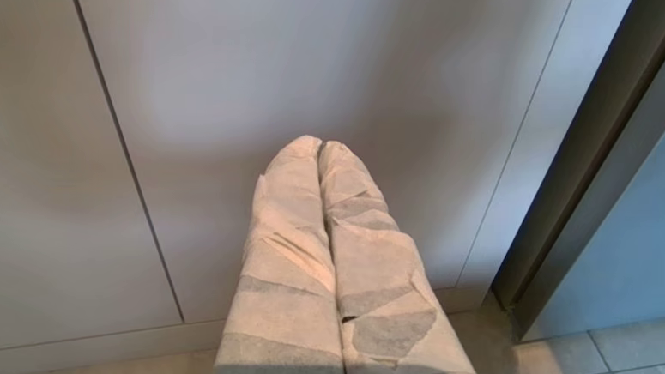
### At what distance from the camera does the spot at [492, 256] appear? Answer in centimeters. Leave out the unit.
93.1

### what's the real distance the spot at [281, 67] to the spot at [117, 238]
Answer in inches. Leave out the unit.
12.2

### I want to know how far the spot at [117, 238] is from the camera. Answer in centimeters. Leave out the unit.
67.1

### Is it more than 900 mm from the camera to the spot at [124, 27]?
No.

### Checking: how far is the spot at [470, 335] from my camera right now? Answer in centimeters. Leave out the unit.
104.3

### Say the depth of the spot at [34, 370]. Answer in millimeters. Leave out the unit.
894

